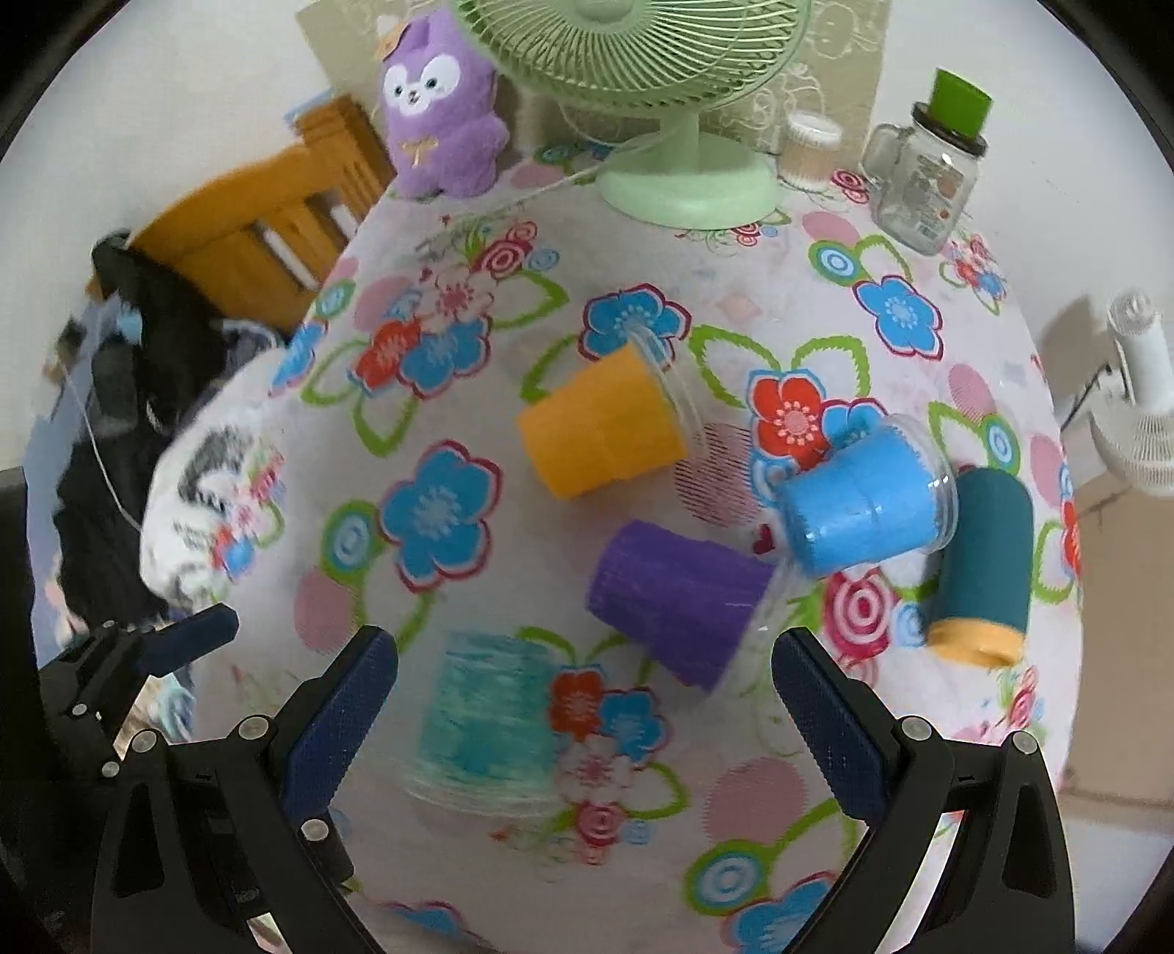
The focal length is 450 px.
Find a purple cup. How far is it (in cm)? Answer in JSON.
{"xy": [679, 599], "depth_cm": 17.9}
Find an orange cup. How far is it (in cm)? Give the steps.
Pixel: (606, 434)
Edge pixels: (531, 462), (668, 394)
Size in the image = sqrt((668 - 531)^2 + (462 - 394)^2) = 153 px
Actual size: about 7.5 cm
Depth = focal length * actual size / size in the image = 450 * 7.5 / 153 = 22.1 cm
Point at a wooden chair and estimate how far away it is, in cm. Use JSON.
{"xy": [257, 228], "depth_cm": 50.2}
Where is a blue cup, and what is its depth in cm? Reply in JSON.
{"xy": [863, 507], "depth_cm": 18.3}
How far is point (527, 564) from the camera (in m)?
0.258
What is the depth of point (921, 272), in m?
0.286
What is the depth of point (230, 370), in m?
0.683
